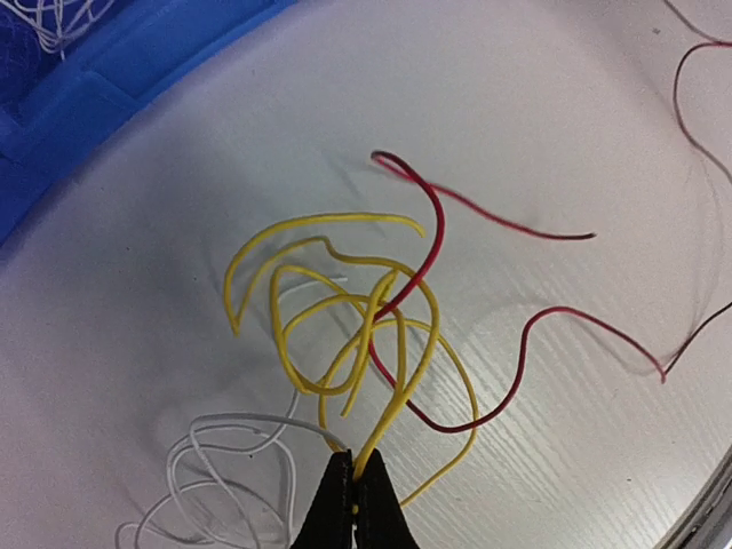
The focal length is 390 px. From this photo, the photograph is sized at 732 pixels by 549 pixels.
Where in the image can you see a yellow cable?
(343, 309)

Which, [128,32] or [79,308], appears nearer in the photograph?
[128,32]

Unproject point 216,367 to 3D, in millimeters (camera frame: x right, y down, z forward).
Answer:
(-52, 37, 138)

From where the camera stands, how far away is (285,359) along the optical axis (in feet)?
0.45

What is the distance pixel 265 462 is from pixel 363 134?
133 millimetres

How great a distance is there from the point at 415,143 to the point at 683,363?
6.73 inches

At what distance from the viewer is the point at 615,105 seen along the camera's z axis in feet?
0.51

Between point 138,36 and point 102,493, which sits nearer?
point 138,36

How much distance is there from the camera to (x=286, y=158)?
146 mm

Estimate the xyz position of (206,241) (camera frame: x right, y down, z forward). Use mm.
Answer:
(-57, -10, 142)

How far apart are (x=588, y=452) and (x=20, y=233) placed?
0.928 ft

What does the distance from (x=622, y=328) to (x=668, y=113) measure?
126mm

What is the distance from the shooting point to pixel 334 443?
13.6cm

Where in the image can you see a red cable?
(511, 396)

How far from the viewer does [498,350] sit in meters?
0.14

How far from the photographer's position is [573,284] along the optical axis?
0.14 meters

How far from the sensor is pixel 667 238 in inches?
5.85

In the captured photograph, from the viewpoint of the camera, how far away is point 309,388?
0.450ft
